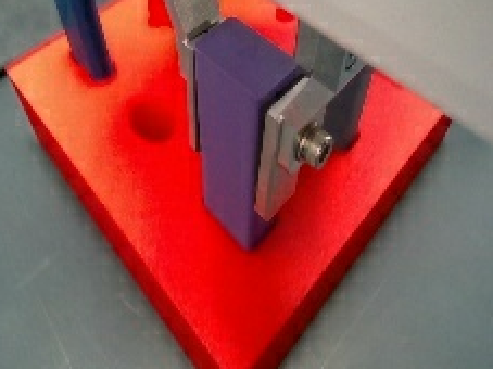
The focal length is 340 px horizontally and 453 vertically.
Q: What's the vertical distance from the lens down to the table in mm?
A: 186mm
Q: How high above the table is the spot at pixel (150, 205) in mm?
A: 49mm
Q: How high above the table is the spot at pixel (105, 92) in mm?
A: 49mm
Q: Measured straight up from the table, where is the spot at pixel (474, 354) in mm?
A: 0mm
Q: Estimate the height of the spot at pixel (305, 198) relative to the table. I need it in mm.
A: 49mm
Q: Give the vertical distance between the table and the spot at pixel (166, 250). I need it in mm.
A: 49mm
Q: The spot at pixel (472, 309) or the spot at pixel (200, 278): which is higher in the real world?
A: The spot at pixel (200, 278)
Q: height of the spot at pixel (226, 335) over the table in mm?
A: 49mm
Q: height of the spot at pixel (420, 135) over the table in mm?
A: 49mm
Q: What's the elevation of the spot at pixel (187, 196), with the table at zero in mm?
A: 49mm
